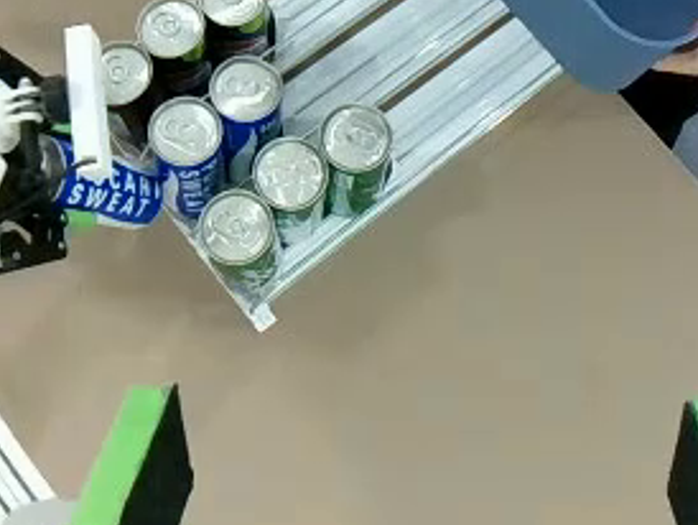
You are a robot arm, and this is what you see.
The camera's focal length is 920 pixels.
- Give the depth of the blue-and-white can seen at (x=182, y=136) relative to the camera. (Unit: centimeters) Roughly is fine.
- 62 centimeters
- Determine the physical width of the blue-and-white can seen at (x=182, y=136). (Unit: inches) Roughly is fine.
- 2 inches
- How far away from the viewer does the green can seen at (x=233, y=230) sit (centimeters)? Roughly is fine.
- 61 centimeters
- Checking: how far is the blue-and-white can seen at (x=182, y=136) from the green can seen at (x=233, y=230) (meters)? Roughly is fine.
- 0.08 meters
